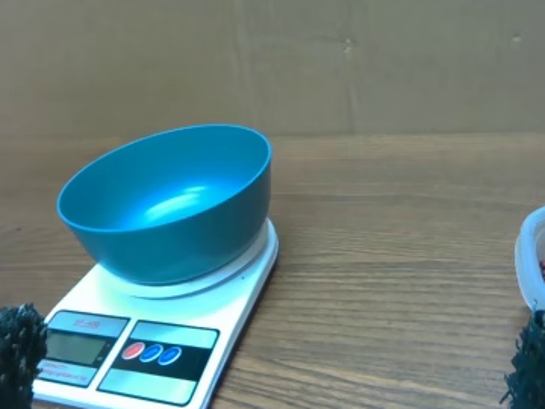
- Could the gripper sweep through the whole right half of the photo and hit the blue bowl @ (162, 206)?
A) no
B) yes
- A)
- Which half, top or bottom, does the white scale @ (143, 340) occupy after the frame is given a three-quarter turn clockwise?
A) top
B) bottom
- B)
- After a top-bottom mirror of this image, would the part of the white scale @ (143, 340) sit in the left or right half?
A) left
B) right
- A)
